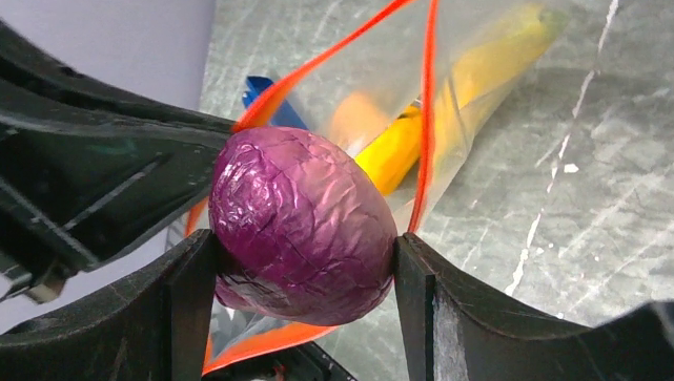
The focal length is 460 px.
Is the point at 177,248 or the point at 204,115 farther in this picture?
the point at 204,115

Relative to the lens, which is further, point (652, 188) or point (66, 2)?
point (66, 2)

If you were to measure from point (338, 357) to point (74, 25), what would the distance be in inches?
19.46

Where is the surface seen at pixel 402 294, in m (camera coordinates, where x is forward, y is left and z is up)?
(0.128, -0.018, -0.029)

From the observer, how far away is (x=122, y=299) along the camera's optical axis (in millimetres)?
87

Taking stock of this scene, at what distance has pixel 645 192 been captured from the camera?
0.906 ft

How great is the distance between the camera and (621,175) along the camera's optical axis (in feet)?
0.932

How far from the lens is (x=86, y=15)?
54.3 cm

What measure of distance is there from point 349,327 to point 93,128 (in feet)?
1.137

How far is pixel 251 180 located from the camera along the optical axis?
5.07 inches

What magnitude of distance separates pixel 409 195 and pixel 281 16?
275mm

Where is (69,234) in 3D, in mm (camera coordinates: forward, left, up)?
(177, 106, -17)

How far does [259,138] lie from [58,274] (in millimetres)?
112

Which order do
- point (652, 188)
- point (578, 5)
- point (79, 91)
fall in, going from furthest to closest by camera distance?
point (578, 5) > point (652, 188) > point (79, 91)

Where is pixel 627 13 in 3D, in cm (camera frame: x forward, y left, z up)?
(28.0, -17.8, 10.9)

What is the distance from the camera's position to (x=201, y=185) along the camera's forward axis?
18.7 cm

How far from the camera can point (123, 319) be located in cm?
7.7

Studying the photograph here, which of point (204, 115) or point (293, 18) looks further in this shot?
point (293, 18)

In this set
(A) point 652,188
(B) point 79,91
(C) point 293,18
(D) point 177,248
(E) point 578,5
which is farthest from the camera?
(C) point 293,18

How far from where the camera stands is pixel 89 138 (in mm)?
164

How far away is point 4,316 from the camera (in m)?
0.599

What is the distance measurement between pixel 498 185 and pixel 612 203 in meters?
0.076

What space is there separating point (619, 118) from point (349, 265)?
0.242m
